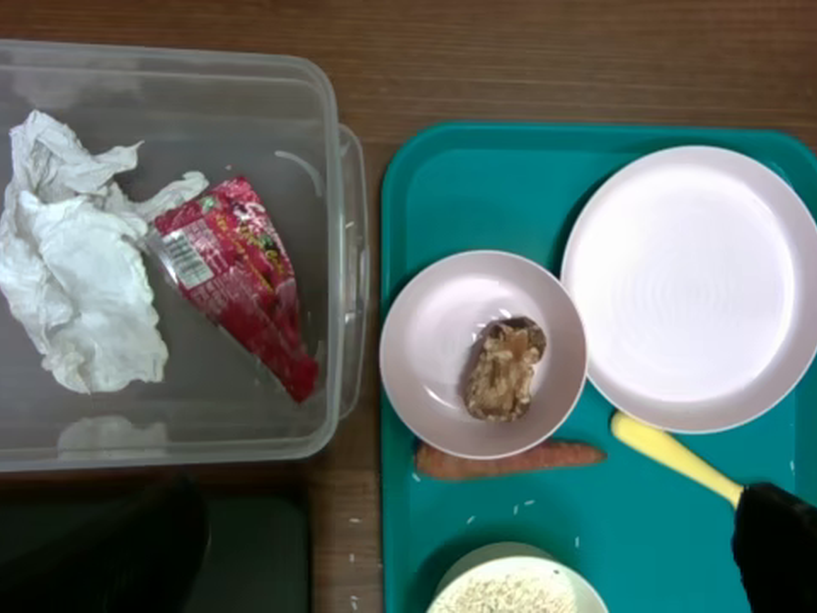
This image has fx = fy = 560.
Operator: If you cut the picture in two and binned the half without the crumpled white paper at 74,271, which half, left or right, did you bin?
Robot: right
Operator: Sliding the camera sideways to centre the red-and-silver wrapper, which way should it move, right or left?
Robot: left
